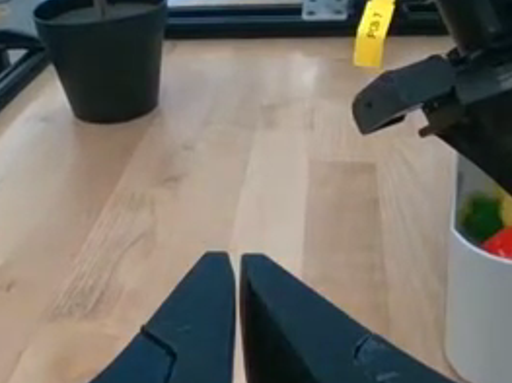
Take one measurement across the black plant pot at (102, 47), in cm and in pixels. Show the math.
Physical span ≈ 9.5 cm
Edge pixels: (49, 53), (160, 53)
Span in pixels = 160 - 49 = 111 px
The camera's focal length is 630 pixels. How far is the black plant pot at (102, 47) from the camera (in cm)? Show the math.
Depth = focal length · physical span / span in pixels = 630 · 9.5 / 111 = 53.9 cm
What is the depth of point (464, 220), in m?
0.366
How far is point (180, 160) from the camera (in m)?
0.501
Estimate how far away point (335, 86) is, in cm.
59.7
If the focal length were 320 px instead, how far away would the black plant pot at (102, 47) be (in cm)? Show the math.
Depth = focal length · physical span / span in pixels = 320 · 9.5 / 111 = 27.4 cm
